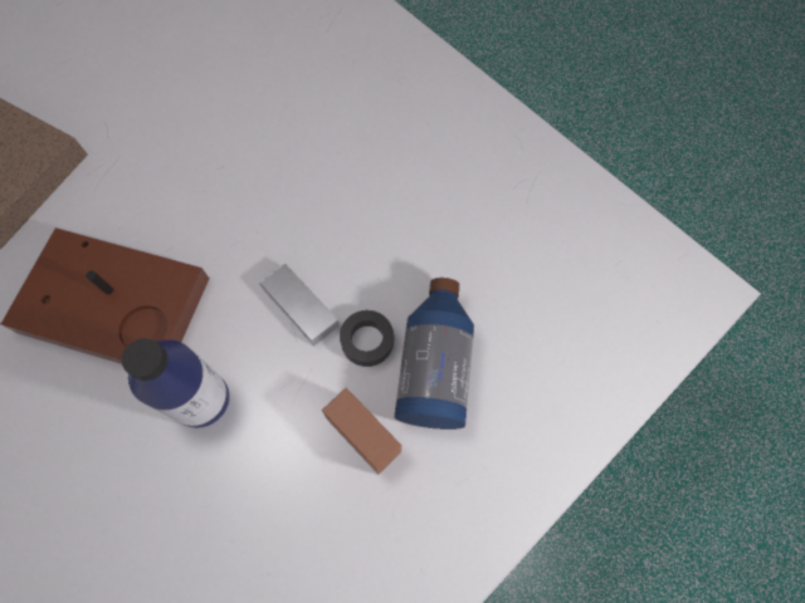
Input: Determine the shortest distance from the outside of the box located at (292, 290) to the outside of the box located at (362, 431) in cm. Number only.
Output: 6
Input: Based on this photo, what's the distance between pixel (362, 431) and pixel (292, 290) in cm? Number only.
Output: 17
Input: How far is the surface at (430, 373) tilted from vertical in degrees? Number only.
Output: 81
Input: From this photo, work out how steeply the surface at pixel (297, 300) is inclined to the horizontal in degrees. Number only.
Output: 0
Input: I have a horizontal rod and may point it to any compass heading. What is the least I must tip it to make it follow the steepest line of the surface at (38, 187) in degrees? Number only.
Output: 89
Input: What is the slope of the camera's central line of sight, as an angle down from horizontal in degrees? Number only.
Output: 68
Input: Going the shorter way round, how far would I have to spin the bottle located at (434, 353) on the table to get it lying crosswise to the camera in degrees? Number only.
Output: 83
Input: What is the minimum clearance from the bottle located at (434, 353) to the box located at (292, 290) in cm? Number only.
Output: 7
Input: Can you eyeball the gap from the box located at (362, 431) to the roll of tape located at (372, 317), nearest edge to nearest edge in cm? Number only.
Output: 3
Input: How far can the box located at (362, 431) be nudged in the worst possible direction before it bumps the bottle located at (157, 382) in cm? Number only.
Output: 10
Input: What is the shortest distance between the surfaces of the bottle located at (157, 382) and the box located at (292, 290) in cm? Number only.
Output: 9
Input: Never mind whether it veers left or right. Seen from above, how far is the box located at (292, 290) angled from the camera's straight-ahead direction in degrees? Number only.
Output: 44
